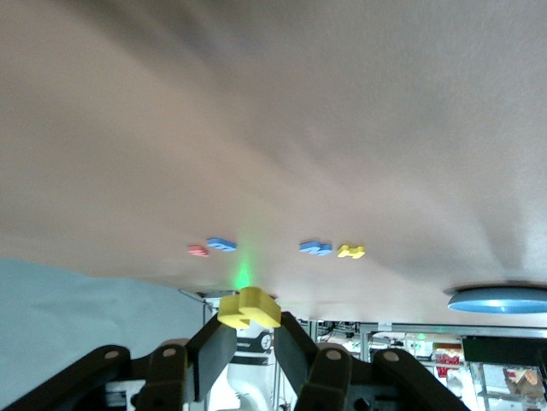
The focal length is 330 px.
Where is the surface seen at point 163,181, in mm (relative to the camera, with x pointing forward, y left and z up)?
(295, 100, 24)

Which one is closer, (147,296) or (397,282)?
(397,282)

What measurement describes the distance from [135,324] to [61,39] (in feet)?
5.04

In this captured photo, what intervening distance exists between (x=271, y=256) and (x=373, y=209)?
0.23 meters

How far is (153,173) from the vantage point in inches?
11.02

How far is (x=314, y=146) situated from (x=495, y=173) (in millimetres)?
136

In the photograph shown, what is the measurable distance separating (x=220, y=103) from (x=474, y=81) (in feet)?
0.44

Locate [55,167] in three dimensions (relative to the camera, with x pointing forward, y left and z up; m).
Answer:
(0.283, 0.190, 0.036)

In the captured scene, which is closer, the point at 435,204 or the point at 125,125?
the point at 125,125

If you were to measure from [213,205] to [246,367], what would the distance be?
671 millimetres

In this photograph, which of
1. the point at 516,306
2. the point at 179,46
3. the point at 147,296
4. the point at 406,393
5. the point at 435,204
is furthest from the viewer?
the point at 147,296

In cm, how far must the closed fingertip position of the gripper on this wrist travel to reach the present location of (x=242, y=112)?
12.4

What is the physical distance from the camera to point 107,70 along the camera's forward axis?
0.568ft

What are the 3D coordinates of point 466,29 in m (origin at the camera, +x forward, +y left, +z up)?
(0.136, -0.079, 0.074)

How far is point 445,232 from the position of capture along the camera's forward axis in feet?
1.18

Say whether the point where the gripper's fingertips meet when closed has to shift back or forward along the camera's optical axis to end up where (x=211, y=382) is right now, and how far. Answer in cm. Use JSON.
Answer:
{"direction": "back", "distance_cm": 6.8}

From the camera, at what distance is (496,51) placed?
145mm

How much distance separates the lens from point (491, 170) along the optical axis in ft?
0.78

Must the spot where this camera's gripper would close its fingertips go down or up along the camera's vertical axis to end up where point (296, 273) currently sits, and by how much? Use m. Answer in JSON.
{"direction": "down", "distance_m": 0.057}

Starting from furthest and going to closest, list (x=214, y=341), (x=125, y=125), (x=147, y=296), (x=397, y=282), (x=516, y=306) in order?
(x=147, y=296) > (x=516, y=306) > (x=397, y=282) > (x=125, y=125) > (x=214, y=341)

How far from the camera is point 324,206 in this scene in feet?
1.05

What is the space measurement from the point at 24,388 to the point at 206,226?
47.28 inches

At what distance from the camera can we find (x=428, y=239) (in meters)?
0.39

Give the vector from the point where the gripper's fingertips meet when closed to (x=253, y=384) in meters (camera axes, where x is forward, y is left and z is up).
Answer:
(0.692, 0.049, -0.394)

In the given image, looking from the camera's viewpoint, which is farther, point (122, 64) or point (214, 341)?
point (122, 64)

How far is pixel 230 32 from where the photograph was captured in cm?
14.6

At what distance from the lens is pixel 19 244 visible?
0.56m
